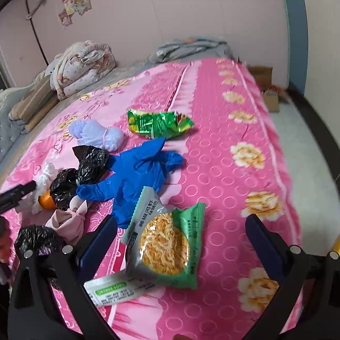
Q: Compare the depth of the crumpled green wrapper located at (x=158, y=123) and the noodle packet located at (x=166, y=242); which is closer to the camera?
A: The noodle packet.
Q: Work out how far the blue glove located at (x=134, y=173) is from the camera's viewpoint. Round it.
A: 19 cm.
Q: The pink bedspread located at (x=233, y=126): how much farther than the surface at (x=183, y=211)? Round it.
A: 11 cm.
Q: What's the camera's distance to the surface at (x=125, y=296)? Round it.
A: 10 cm.
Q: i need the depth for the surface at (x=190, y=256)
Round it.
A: 11 cm.
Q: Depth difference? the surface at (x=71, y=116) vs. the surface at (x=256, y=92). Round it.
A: 20 cm.
